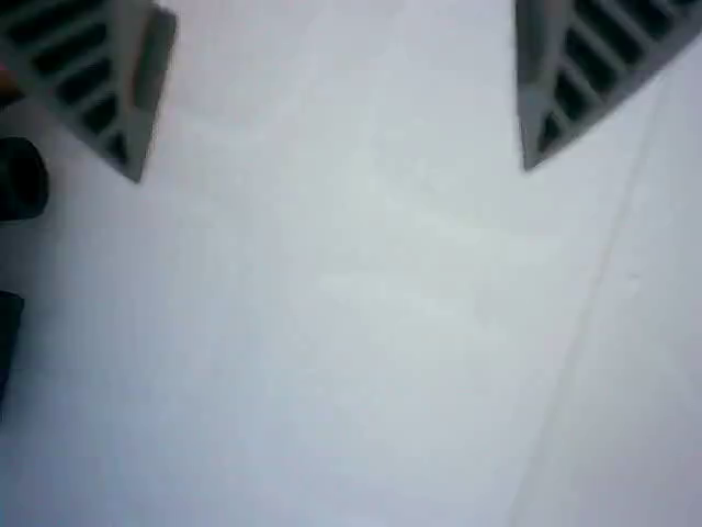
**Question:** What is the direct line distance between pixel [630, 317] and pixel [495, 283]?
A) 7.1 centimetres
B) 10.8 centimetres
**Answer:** A

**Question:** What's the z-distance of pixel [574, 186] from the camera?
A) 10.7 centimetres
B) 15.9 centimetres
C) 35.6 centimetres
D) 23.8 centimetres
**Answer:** D

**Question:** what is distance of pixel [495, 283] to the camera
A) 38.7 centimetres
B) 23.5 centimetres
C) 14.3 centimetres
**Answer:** B

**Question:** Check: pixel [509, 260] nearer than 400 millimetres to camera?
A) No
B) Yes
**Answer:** B

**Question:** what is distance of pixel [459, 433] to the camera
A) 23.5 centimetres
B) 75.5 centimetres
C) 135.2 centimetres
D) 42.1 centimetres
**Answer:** A

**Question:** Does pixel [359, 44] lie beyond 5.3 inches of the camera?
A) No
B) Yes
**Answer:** B

